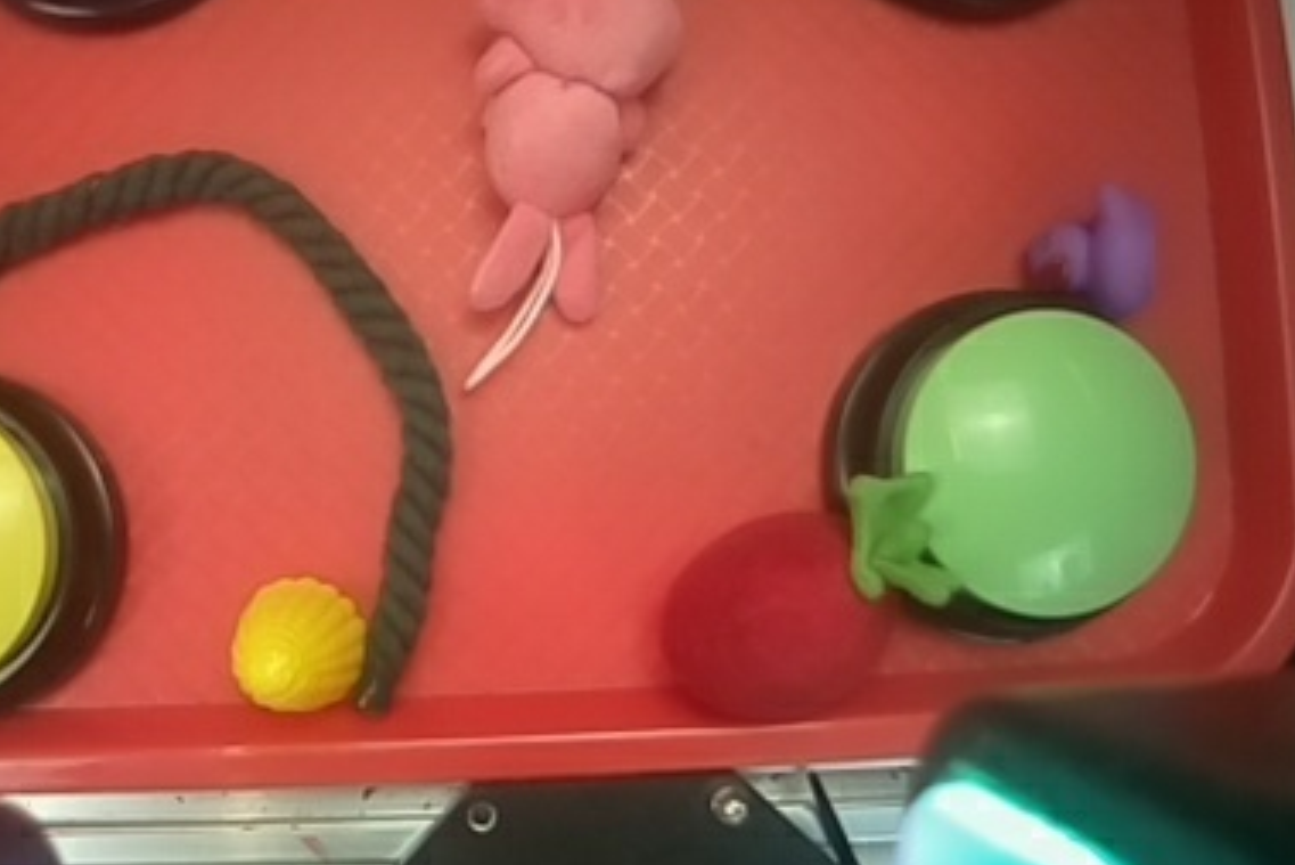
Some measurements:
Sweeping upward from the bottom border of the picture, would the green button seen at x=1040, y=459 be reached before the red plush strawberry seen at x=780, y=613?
no
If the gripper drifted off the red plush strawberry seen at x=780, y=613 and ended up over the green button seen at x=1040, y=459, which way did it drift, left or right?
right
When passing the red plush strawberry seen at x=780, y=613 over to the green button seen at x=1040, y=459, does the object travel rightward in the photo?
yes
